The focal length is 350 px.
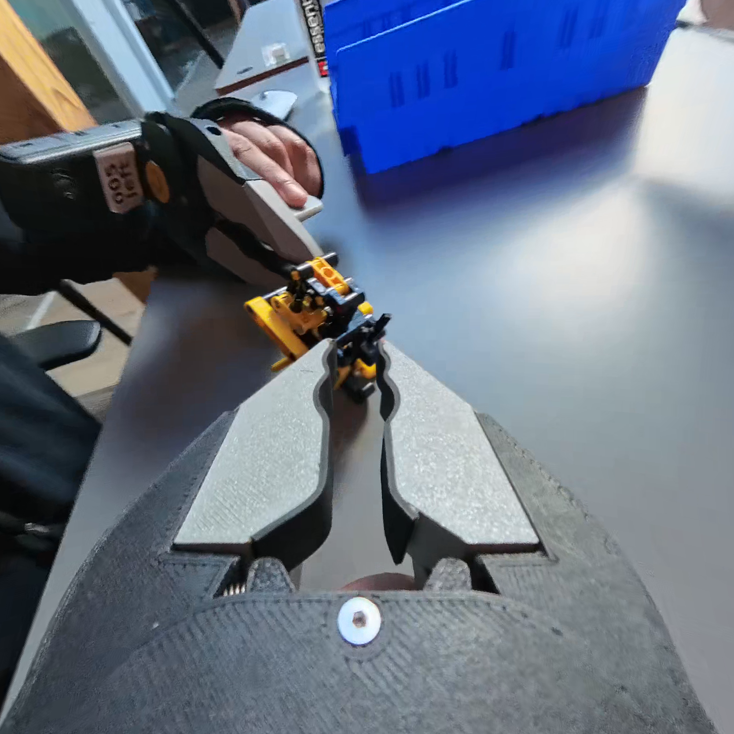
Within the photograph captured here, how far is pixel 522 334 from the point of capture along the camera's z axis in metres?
0.208

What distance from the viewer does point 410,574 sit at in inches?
5.82

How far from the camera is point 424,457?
0.082 m

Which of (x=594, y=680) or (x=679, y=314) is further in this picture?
(x=679, y=314)

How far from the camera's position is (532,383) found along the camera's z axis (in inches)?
7.41

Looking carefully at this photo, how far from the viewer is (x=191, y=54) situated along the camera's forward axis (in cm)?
499.6

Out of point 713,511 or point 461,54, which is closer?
point 713,511

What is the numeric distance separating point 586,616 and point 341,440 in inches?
5.85

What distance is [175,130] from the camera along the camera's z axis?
0.209 meters

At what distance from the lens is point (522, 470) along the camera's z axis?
0.079m

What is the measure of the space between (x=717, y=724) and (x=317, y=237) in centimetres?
34.7

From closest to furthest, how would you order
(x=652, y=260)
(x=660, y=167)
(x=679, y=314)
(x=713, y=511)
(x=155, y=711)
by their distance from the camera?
1. (x=155, y=711)
2. (x=713, y=511)
3. (x=679, y=314)
4. (x=652, y=260)
5. (x=660, y=167)

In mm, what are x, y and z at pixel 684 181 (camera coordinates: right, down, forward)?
(215, -125, 251)

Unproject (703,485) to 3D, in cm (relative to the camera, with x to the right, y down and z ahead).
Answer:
(13.4, 4.8, 14.3)

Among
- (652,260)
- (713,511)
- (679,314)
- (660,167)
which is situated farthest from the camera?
(660,167)

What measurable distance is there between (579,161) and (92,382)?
73.80 inches

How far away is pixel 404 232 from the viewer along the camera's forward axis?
0.297 m

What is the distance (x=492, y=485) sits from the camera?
0.075 m

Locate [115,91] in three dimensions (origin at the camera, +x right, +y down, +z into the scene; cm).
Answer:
(-255.2, -277.4, 361.4)

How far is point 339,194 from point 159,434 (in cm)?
27.9

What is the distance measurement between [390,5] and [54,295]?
2566 mm

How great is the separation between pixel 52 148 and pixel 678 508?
346 millimetres

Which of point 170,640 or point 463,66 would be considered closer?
point 170,640
